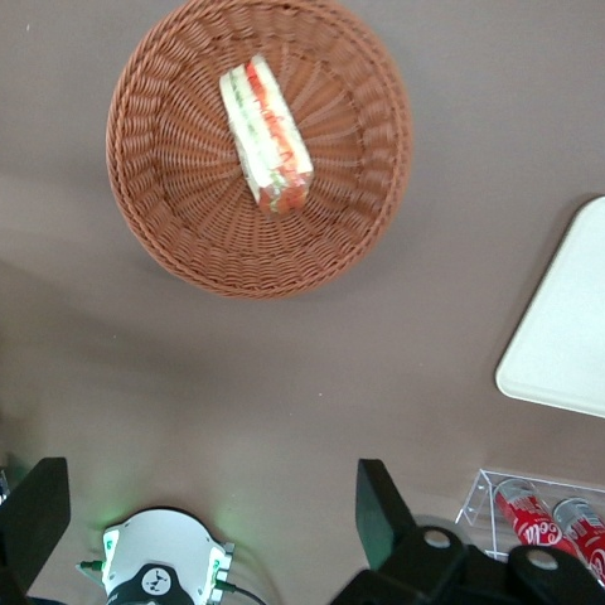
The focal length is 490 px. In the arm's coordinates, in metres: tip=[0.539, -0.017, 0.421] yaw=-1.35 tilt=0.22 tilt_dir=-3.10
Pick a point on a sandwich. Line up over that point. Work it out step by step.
Sandwich: at (265, 132)
Where the gripper would land: (253, 220)
Error right in the image ≈ 0.014 m
Error up in the image ≈ 0.094 m
Image right, in the arm's axes = (cos(yaw), sin(yaw)) = (cos(-1.35), sin(-1.35)) = (0.219, -0.976)
Image up, in the arm's axes = (-sin(yaw), cos(yaw)) = (0.976, 0.219)
Move = error right · image right + error up · image up = 0.014 · (0.219, -0.976) + 0.094 · (0.976, 0.219) = (0.095, 0.007) m
New position = tip + move = (0.539, -0.017) + (0.095, 0.007) = (0.634, -0.010) m
Distance to move = √(0.095² + 0.007²) = 0.095 m
Already lined up (within 0.02 m)? 0.095 ≥ 0.02, so no
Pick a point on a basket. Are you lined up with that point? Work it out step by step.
Basket: at (163, 189)
Where the gripper would land: (253, 220)
Error right in the image ≈ -0.098 m
Error up in the image ≈ 0.033 m
Image right, in the arm's axes = (cos(yaw), sin(yaw)) = (cos(-1.35), sin(-1.35)) = (0.219, -0.976)
Image up, in the arm's axes = (-sin(yaw), cos(yaw)) = (0.976, 0.219)
Move = error right · image right + error up · image up = -0.098 · (0.219, -0.976) + 0.033 · (0.976, 0.219) = (0.011, 0.103) m
New position = tip + move = (0.539, -0.017) + (0.011, 0.103) = (0.550, 0.086) m
Distance to move = √(0.011² + 0.103²) = 0.104 m
Lined up (within 0.02 m)? 0.104 ≥ 0.02, so no
